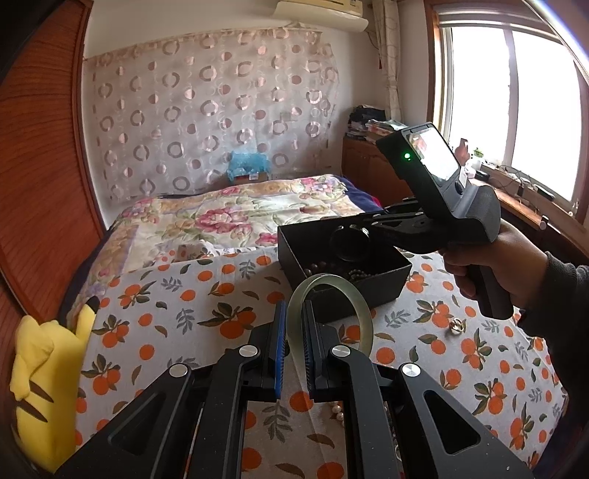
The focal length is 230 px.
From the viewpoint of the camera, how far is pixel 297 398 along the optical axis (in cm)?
17.1

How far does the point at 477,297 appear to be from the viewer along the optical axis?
0.174m

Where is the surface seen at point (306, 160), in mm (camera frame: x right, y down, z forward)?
(117, -873, 2081)

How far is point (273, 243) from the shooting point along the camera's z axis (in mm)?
871

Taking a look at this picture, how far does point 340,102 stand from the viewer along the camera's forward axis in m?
1.852

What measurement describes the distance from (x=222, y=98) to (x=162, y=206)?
1118 mm

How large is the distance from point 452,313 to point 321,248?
8.33 inches

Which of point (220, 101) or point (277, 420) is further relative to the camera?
point (220, 101)

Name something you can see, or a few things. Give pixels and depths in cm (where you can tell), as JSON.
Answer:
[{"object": "pearl string", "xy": [337, 411]}, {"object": "floral quilt", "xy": [236, 217], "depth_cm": 106.7}, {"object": "pale green jade bangle", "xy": [363, 313]}, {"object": "yellow plush toy", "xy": [37, 376]}, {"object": "black jewelry box", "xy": [387, 284], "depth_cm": 23.8}, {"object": "small gold bell", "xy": [455, 326], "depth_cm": 22.0}]

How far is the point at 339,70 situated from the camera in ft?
5.392

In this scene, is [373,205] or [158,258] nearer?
[158,258]

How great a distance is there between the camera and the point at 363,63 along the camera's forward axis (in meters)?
1.641

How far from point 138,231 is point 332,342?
111.5 centimetres

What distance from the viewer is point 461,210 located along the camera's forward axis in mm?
144

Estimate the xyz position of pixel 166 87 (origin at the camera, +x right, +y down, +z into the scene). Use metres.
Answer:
(-1.049, -1.349, 1.279)

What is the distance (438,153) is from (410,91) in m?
2.149

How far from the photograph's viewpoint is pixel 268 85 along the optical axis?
1.584 m

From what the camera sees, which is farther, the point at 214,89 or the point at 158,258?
the point at 214,89
